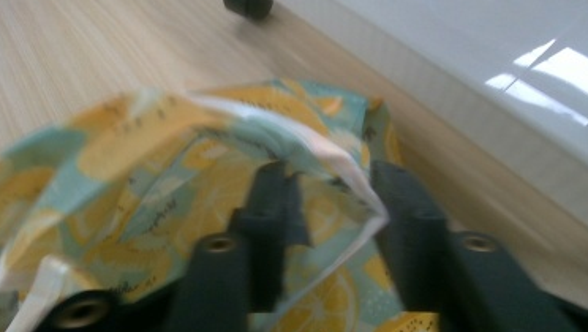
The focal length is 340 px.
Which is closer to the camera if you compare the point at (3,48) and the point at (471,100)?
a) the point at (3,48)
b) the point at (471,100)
b

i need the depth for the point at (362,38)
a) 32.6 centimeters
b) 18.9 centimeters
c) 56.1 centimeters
b

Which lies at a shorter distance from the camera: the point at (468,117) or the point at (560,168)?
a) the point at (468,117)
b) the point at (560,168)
b

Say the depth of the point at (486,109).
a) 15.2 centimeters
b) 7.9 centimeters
a

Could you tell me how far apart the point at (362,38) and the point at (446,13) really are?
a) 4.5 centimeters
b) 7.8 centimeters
b

